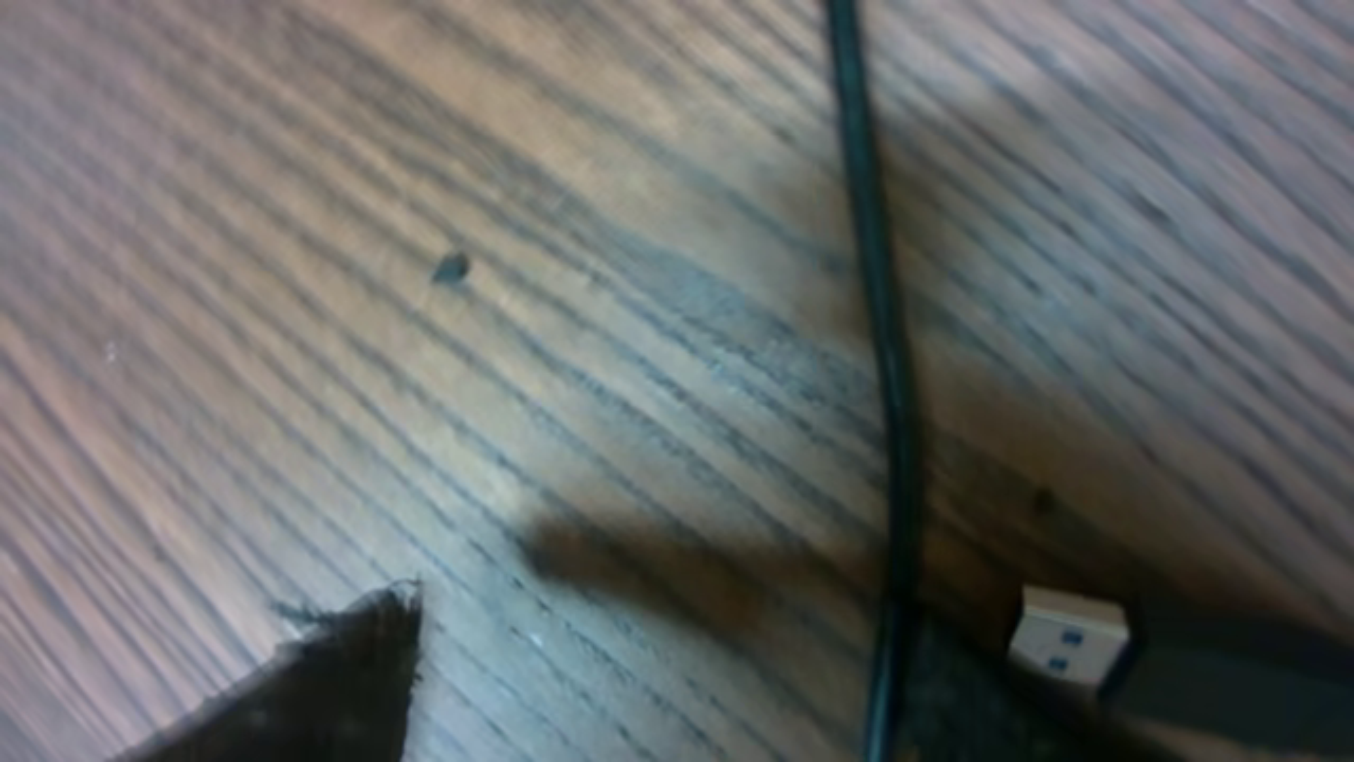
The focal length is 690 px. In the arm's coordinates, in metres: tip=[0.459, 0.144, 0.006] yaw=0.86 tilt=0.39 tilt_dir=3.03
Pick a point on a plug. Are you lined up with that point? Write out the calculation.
Plug: pixel (1069, 642)
Where the gripper would land: (687, 595)
Error right in the image ≈ 0.052 m
Error up in the image ≈ 0.002 m
Image right, in the arm's axes = (cos(yaw), sin(yaw)) = (cos(0.86), sin(0.86)) = (0.652, 0.758)
Image up, in the arm's axes = (-sin(yaw), cos(yaw)) = (-0.758, 0.652)
Move = error right · image right + error up · image up = 0.052 · (0.652, 0.758) + 0.002 · (-0.758, 0.652) = (0.032, 0.041) m
Goal = tip + move = (0.459, 0.144) + (0.032, 0.041) = (0.491, 0.185) m
Distance to move = √(0.032² + 0.041²) = 0.052 m
Lined up (within 0.02 m)? 0.052 ≥ 0.02, so no
